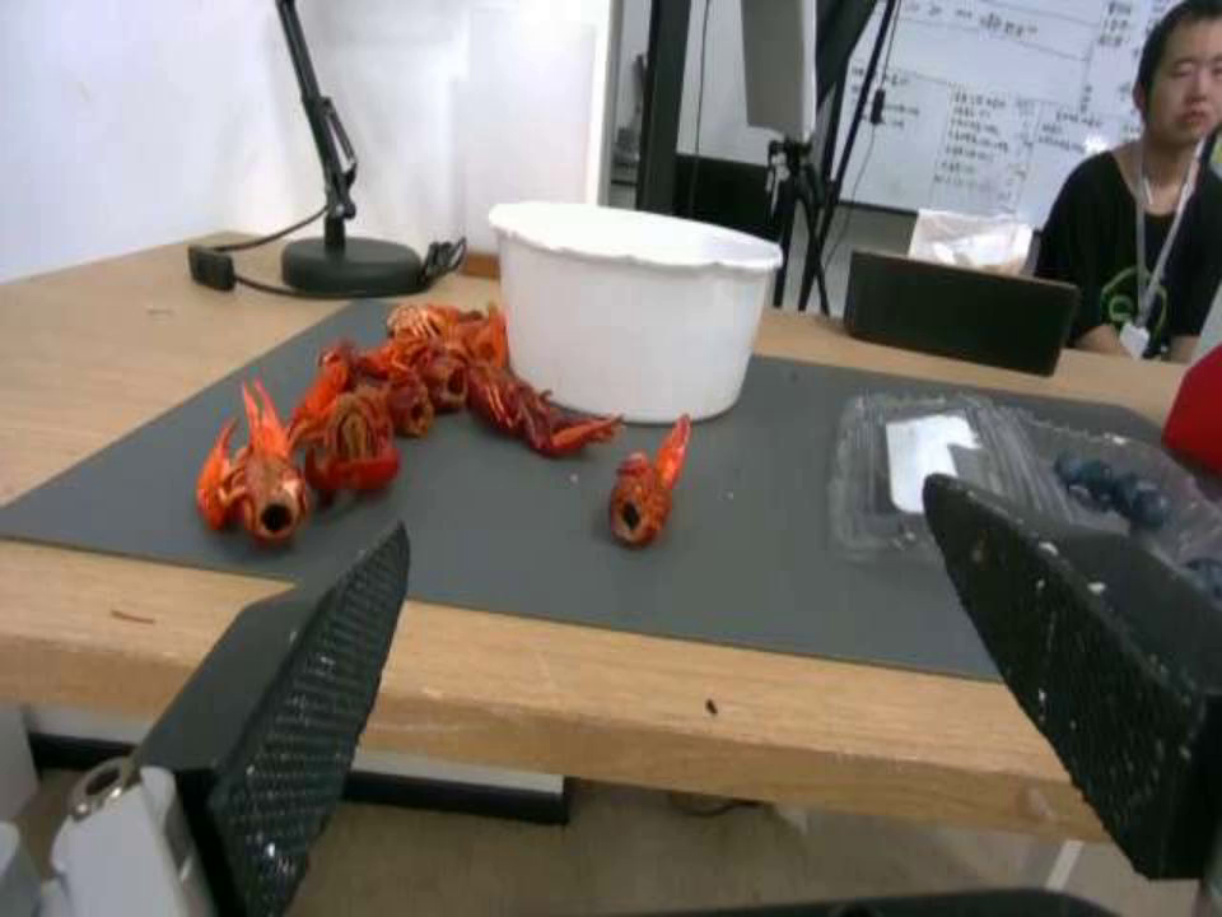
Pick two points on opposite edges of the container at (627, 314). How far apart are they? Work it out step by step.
Physical size ≈ 18.2 cm
Edges: (502, 290), (754, 339)
Apparent size = √((754 - 502)² + (339 - 290)²) = 257 px
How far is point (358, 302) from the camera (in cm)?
62.3
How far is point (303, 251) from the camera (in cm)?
63.9
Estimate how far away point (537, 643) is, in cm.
24.5
